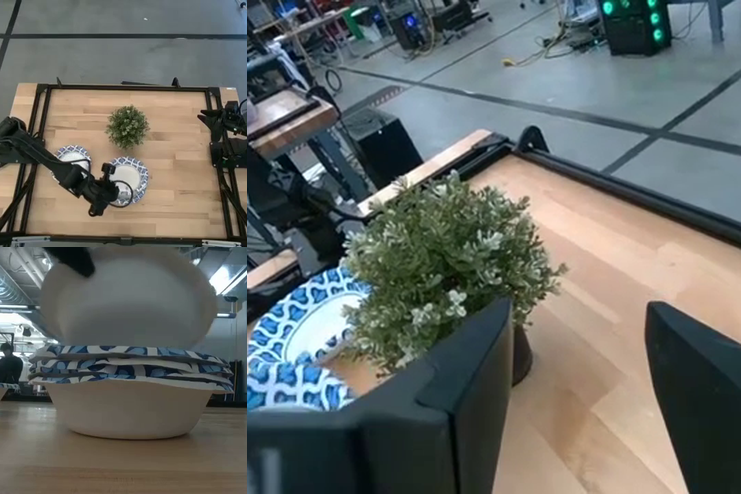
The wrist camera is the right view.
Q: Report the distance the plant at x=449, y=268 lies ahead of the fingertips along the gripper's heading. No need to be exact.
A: ~226mm
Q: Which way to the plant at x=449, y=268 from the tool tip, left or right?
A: left
